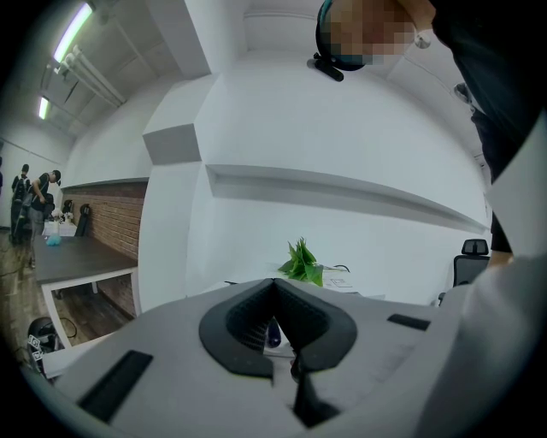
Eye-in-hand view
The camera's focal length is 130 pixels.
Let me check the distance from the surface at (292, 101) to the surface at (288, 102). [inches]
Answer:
about 1.2 in
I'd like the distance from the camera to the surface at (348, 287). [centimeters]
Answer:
about 30.8 cm
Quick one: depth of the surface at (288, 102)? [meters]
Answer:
about 0.676 m
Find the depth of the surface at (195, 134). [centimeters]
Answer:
about 50.3 cm
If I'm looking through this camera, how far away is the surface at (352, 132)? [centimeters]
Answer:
about 65.0 cm
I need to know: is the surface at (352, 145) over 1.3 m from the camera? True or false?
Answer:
false
